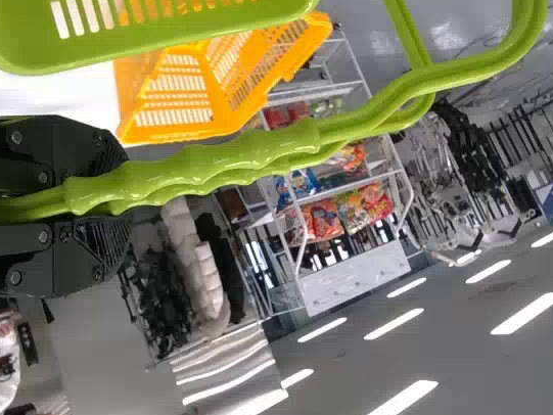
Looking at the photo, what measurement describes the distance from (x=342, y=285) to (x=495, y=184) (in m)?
2.954

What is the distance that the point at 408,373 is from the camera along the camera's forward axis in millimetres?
4353

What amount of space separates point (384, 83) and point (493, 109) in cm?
373.9

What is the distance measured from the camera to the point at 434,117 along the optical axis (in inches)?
174.94

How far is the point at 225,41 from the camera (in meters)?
0.785

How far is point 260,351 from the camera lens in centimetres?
416.2

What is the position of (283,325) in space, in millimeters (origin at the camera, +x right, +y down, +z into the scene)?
(162, 2730, 9289)

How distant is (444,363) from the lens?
4.243 m

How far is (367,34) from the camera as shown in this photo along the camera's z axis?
2.571 m

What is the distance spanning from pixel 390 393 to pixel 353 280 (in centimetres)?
253.0

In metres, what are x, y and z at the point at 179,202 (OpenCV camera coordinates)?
(-0.892, -0.042, 3.677)

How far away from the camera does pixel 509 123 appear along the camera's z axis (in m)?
7.285

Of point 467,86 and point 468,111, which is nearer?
point 467,86

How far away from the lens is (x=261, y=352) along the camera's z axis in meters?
4.165

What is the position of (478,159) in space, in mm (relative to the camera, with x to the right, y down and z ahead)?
(2158, -508, 4289)

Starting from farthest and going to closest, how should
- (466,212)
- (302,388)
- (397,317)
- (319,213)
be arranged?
(397,317), (302,388), (466,212), (319,213)

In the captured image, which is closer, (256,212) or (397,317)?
(256,212)

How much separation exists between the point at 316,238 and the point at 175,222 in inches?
73.93

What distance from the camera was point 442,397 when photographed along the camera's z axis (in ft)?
11.549

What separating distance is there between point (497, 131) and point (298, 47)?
26.486ft

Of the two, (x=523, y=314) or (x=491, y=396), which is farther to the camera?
(x=523, y=314)

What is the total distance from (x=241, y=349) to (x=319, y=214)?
2.506 meters

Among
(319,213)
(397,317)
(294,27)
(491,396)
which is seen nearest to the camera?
(294,27)
